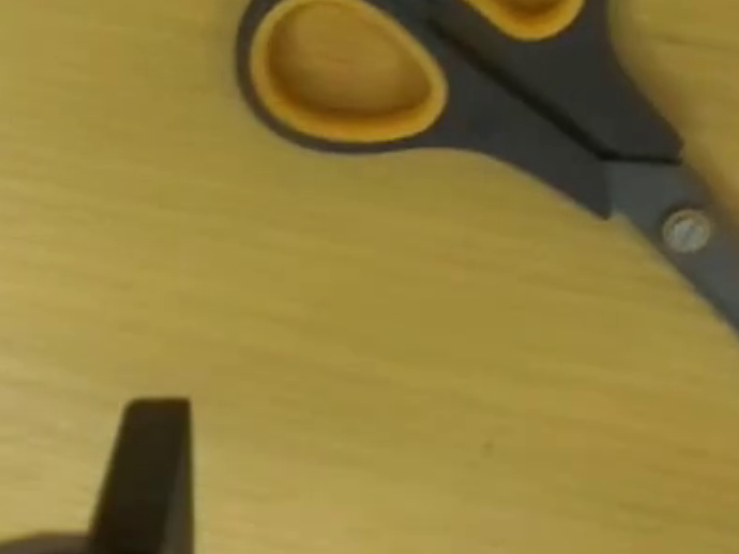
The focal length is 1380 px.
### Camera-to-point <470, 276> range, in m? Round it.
0.32

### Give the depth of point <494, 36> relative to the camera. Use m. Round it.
0.29

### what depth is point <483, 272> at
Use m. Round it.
0.32

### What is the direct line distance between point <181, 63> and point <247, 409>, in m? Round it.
0.09

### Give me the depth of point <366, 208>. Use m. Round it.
0.32

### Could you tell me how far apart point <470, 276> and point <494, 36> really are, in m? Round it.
0.06

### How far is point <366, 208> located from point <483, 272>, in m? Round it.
0.03

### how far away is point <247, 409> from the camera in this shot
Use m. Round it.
0.35

